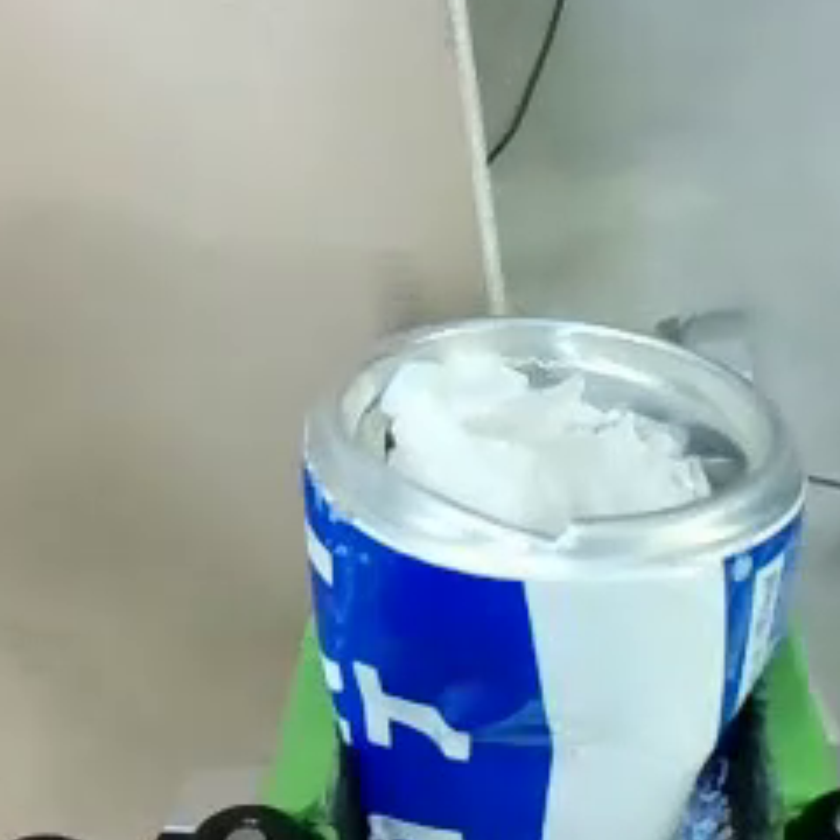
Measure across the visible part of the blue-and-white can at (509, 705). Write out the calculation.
Actual size ≈ 4.1 cm
Endpoints: (334, 705), (740, 705)
Size in the image = 740 − 334 = 406 px
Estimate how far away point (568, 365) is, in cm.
13.5
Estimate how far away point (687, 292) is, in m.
1.123
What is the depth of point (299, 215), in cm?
16.5
